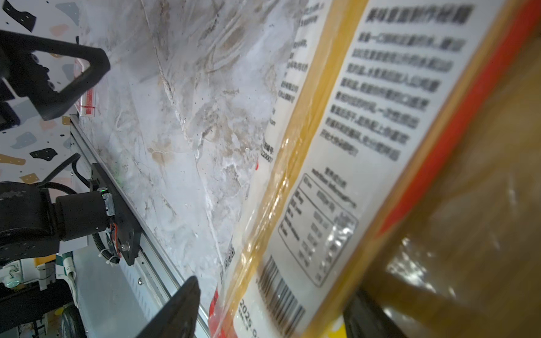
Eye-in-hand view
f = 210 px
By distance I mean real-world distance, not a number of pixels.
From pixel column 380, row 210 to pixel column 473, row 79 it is 4.0 centimetres.
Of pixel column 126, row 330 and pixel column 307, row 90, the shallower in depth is pixel column 307, row 90.
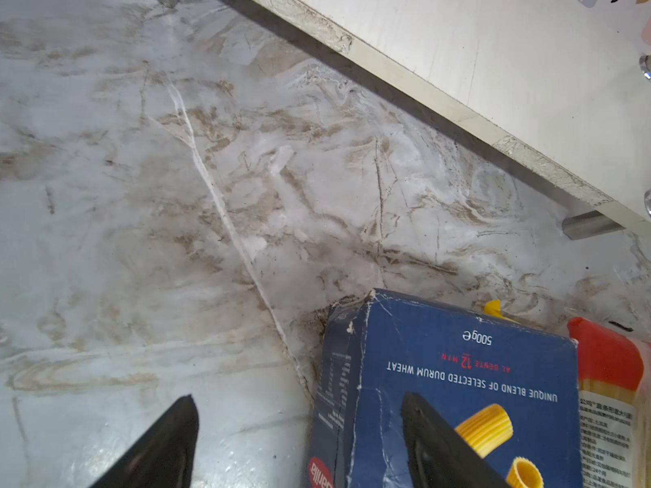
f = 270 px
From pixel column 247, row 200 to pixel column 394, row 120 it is 16.5 centimetres.
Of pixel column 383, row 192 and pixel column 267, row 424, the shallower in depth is pixel column 267, row 424.
